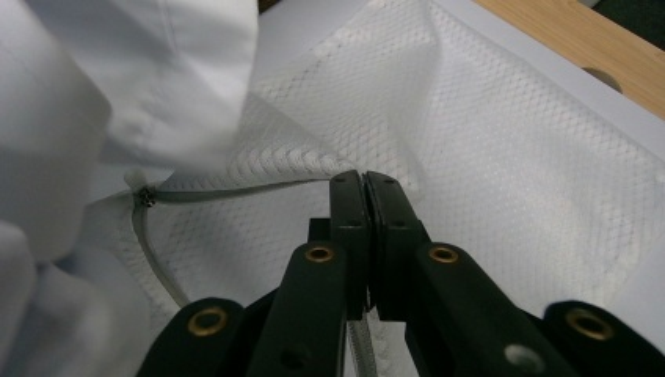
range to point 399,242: 7.9 cm
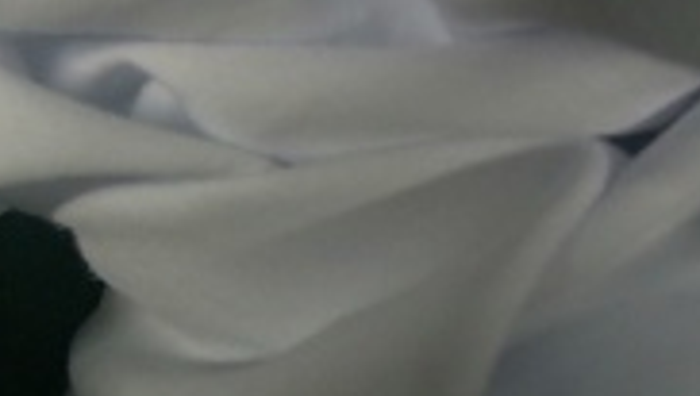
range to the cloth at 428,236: 7.4 cm
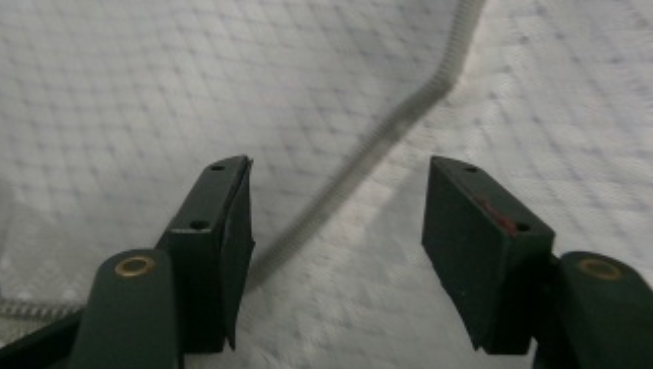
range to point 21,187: 11.2 cm
